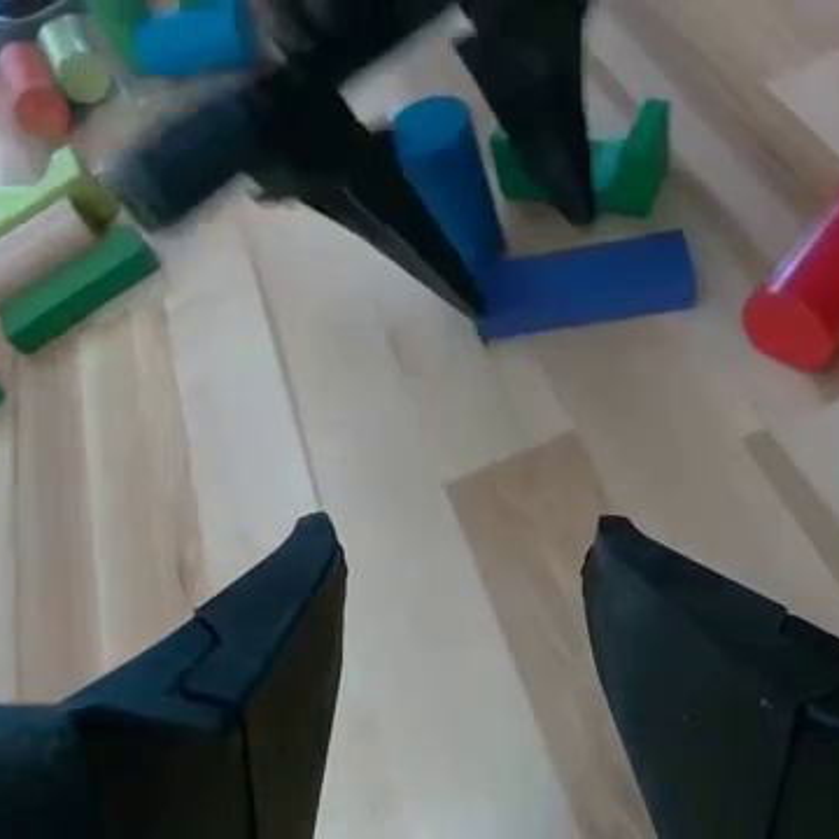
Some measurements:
would 10 in of forward travel leave the gripper short of the blue block at x=614, y=280
Write 1 for yes and 0 for no.
Answer: 0
Give the horizontal offset in the image from the fingertips to the red cylinder at x=807, y=311. (in inches) No need to be exact.
Answer: Just about 4 in right.
Is the blue block at x=614, y=280 to the gripper's left or to its right?
Answer: It's right for the blue block at x=614, y=280.
wrist cam says up or down from the gripper's centerline for the blue block at x=614, y=280?
Answer: Move the hand up.
what is distance of the blue cylinder at x=439, y=154 to the camera
(in inches) No need to be exact.
Answer: 10 in.
If the jaws kept going straight ahead, would they pass within 1 in of the blue cylinder at x=439, y=154? Write 1 for yes and 0 for no.
Answer: 0
